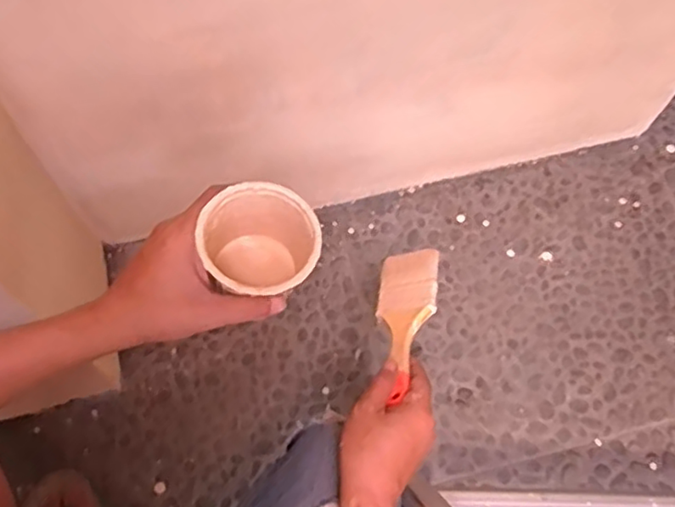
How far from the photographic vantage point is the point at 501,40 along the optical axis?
69.7cm

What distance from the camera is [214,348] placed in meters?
0.863

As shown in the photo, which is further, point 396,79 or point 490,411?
point 490,411

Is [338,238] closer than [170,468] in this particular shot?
No

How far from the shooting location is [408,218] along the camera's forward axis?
941 mm

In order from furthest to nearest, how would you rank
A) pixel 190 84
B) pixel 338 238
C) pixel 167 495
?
1. pixel 338 238
2. pixel 167 495
3. pixel 190 84

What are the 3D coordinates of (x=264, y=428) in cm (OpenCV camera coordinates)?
(-9.5, 22.7, 82.6)

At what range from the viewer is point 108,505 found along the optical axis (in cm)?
78.4

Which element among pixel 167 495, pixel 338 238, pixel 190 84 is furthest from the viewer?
pixel 338 238

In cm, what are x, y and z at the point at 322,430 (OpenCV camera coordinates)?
(-1.4, 16.6, 59.7)

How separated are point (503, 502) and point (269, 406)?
14.05 inches

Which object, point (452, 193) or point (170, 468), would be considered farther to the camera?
point (452, 193)

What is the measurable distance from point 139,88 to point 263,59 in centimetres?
12.7

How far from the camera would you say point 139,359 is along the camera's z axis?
33.56 inches

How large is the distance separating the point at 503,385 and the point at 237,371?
35.6 centimetres

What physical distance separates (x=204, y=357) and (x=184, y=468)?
14.3cm

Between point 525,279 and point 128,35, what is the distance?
61.7 cm

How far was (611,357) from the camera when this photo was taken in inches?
34.34

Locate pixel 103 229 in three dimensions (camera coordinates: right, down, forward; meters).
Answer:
(-0.299, -0.030, 0.804)

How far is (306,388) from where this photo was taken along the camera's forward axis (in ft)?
2.780

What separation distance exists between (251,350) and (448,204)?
35.9 centimetres

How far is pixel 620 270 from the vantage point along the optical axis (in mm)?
917

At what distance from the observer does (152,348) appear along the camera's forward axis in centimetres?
86.3
